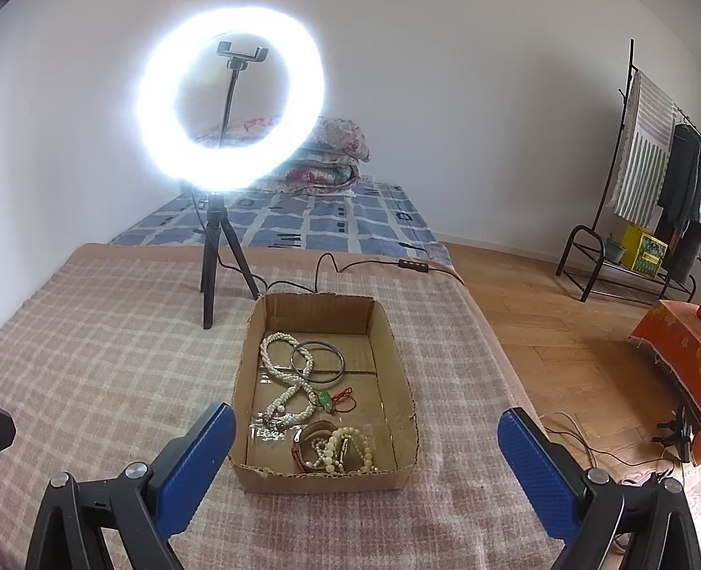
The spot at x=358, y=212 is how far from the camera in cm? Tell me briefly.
Looks like 110.1 centimetres.
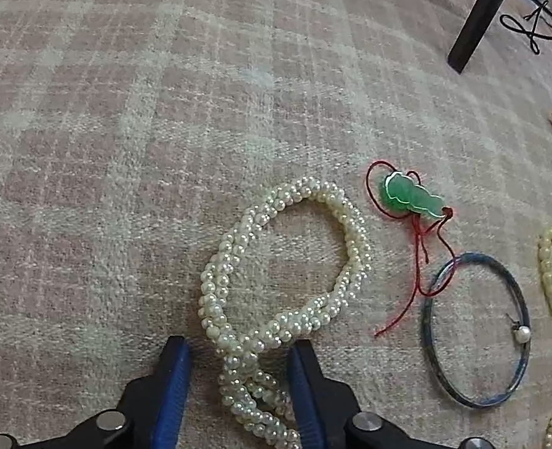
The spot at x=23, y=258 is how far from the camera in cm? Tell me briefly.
Looks like 10.5 centimetres.
